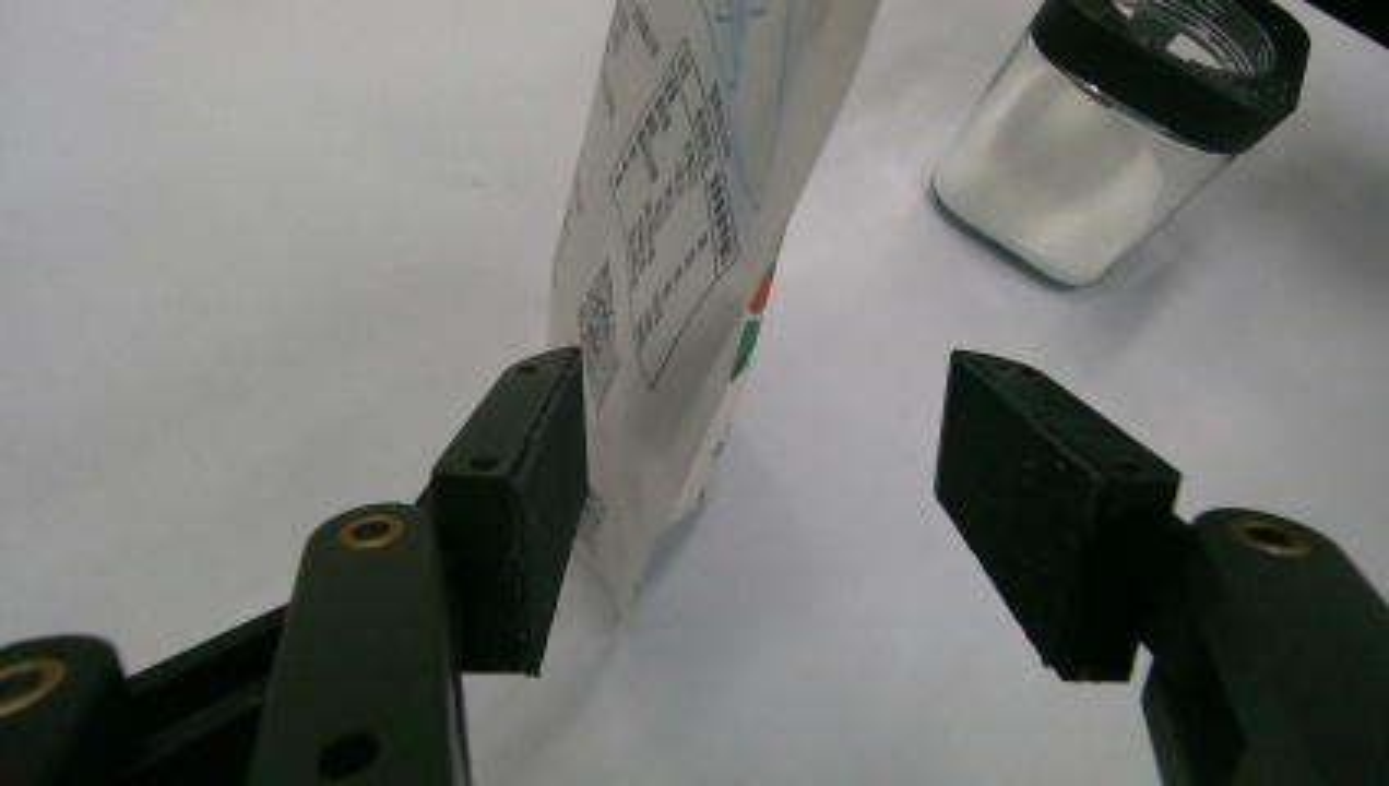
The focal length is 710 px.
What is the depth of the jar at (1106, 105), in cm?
20.8
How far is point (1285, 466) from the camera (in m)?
0.234
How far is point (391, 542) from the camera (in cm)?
6.8
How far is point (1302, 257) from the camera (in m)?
0.300
